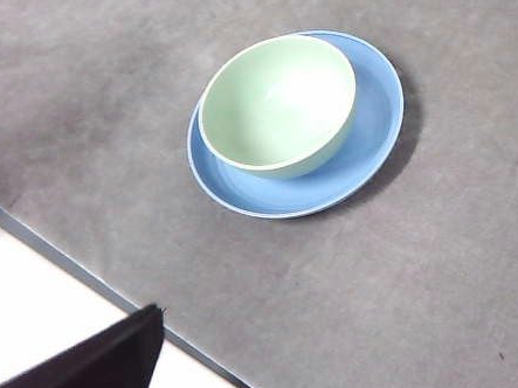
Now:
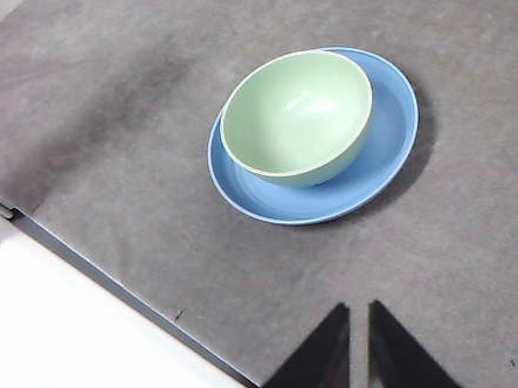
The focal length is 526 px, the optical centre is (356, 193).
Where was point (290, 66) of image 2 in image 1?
[270, 52]
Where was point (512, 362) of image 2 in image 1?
[501, 355]
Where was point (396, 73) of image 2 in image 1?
[381, 57]
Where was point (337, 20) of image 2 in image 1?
[319, 1]
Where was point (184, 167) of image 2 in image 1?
[164, 158]
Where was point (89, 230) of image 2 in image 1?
[68, 226]
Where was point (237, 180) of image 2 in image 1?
[219, 171]
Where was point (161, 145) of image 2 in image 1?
[140, 135]
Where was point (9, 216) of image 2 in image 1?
out of view
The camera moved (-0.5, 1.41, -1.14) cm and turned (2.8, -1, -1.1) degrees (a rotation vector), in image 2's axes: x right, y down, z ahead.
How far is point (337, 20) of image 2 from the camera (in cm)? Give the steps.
Match in image 1: (319, 1)
Lens distortion: small
With the camera's turn undone = (319, 1) rotated by (-2.8, 1, 1.1) degrees = (332, 29)
Disparity in y = 29 - 20 = 9 px, too small to triangulate
Depth ≈ 58.3 cm
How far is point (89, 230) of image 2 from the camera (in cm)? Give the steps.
Match in image 1: (68, 226)
Lens distortion: small
With the camera's turn undone = (68, 226) rotated by (-2.8, 1, 1.1) degrees = (78, 246)
Disparity in y = 246 - 230 = 16 px
Pixels from centre = 246 - 193 = 53 px
Depth = (focal length · move down - pixels from centre · move ahead) / disparity = (526 · 1.41 - 53 · (-1.14)) / 16 = (741.66 - (-60.42)) / 16 = 802.08 / 16 = 50.1 cm
